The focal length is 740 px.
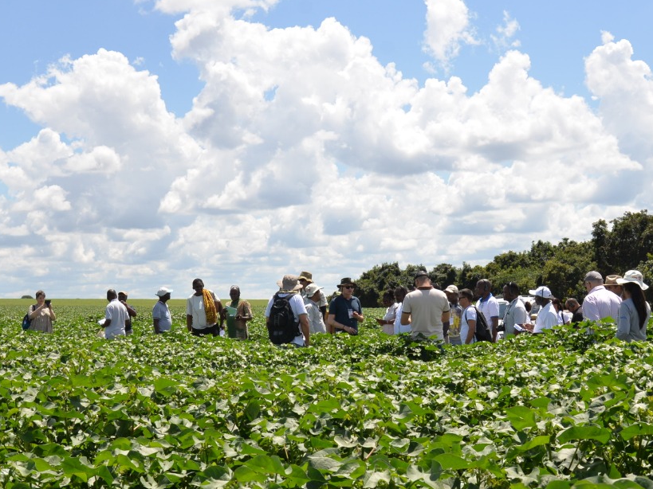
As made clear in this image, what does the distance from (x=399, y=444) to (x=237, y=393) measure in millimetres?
1798

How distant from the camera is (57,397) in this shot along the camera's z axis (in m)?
5.49

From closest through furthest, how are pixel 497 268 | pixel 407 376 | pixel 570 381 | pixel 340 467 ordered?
pixel 340 467
pixel 570 381
pixel 407 376
pixel 497 268

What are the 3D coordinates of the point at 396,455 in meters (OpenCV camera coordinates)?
(0.35, 1.06, 3.64)

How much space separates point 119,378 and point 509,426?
3753mm

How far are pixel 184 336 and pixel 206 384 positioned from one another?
22.5ft

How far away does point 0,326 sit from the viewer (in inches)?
756

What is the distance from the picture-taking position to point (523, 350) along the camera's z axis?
981 centimetres

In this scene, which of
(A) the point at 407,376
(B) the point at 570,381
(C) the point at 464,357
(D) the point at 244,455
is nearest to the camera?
(D) the point at 244,455

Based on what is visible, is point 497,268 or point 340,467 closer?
point 340,467

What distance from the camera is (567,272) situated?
61.8 m

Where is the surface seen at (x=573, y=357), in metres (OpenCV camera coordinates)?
(2.60, 1.19, 7.63)

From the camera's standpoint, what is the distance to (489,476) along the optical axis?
115 inches

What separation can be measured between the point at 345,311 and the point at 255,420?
980 cm

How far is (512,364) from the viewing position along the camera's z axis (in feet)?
22.9

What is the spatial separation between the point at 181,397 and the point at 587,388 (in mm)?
3005

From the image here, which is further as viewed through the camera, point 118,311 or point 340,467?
point 118,311

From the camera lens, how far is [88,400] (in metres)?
5.10

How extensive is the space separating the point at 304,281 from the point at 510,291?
3932 millimetres

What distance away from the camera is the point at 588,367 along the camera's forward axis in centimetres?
697

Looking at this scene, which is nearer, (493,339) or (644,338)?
(644,338)

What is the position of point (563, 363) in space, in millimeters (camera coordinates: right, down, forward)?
(2408, 1213, 7382)

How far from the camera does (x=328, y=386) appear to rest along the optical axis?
5606mm
